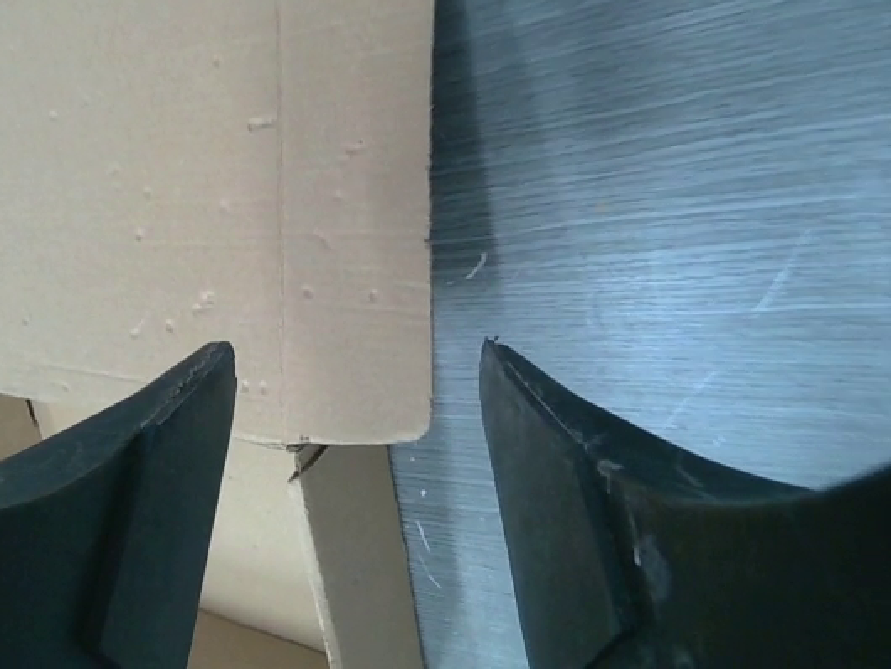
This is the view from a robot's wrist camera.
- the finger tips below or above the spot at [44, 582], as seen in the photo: above
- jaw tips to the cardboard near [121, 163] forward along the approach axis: 11.4 centimetres
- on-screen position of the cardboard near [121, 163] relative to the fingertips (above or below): above
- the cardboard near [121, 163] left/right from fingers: left 9.1 centimetres
